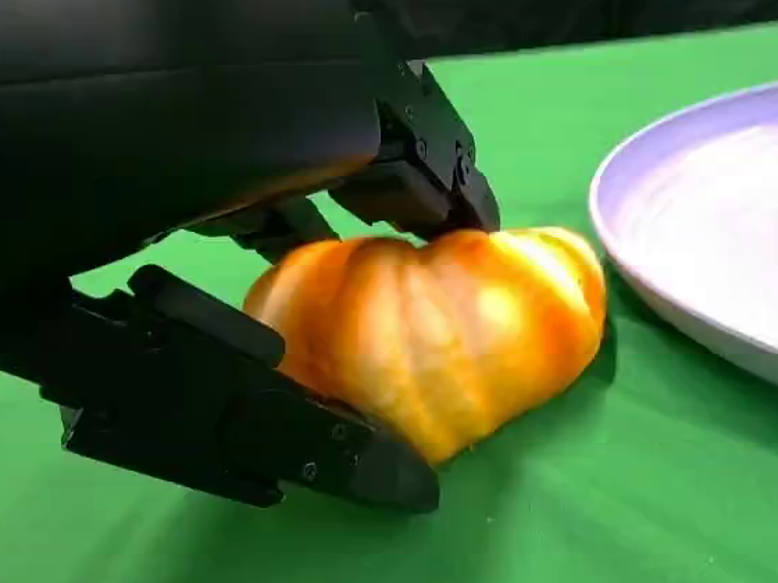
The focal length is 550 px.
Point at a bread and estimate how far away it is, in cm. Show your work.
Location: (445, 329)
Edge pixels: (421, 246), (438, 463)
Span in pixels = √((438 - 421)² + (463 - 246)²) = 218 px
Real span ≈ 5.2 cm
Distance = focal length · real span / span in pixels = 550 · 5.2 / 218 = 13.1 cm
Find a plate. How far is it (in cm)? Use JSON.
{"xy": [731, 225], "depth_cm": 19.0}
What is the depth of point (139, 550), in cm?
13.9
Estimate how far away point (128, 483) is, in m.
0.159
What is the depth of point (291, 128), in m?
0.073
